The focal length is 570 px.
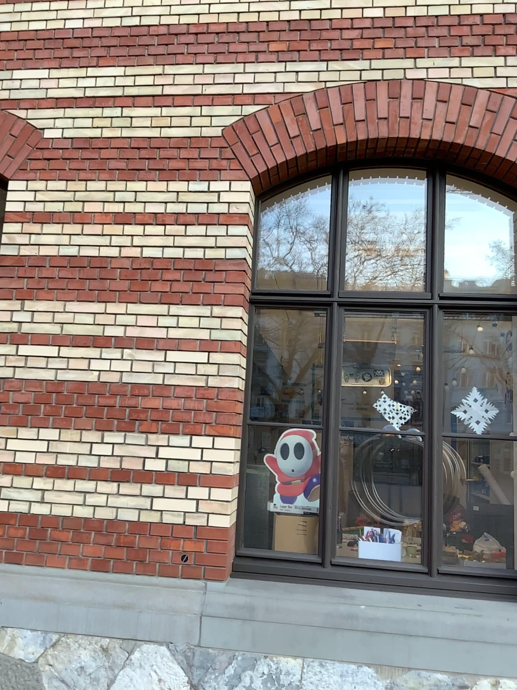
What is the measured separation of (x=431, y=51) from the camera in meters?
3.49

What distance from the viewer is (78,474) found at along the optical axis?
3.32 m

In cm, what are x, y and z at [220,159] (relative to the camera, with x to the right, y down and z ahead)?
(-23, -110, 354)

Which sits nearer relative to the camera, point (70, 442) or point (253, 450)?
point (70, 442)

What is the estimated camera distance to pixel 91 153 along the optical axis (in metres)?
3.66

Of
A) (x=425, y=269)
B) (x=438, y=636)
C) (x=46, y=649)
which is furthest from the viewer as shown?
(x=425, y=269)

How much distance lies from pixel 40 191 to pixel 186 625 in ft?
8.97

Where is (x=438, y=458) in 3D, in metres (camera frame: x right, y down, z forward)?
(1.06, 0.70, 3.33)

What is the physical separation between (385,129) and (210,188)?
3.66ft

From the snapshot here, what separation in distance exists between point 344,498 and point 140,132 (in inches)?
103

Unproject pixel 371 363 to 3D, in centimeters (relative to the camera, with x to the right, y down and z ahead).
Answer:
(70, 16, 351)

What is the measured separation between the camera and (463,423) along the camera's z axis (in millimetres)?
3387

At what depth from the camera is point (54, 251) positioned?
3.58m

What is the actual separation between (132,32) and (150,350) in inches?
82.9

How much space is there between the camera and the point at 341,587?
3082mm

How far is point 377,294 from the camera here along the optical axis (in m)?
3.54

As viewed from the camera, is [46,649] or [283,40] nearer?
[46,649]

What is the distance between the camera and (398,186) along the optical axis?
14.1 feet

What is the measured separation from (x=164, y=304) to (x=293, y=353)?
2.79ft

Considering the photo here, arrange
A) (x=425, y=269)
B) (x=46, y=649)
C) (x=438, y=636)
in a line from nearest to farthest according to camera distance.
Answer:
1. (x=438, y=636)
2. (x=46, y=649)
3. (x=425, y=269)

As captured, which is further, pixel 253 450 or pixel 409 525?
pixel 253 450

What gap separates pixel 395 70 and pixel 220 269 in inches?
64.3

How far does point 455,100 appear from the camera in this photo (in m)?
3.42
